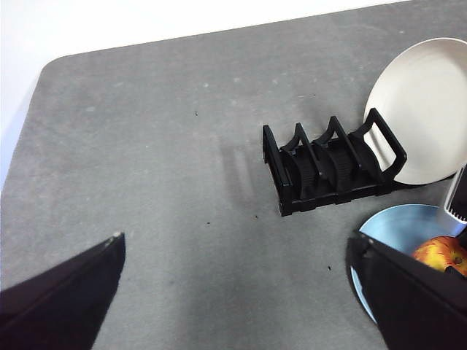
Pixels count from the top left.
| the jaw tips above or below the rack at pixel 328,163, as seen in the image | Below. |
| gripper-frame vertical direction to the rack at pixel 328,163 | Down. |
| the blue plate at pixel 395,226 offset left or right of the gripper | 218 millimetres to the right. |
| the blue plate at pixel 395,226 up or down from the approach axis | Down. |
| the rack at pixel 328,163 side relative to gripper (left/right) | Right. |
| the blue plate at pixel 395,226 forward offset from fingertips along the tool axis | 296 millimetres. |
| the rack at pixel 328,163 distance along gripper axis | 384 millimetres. |
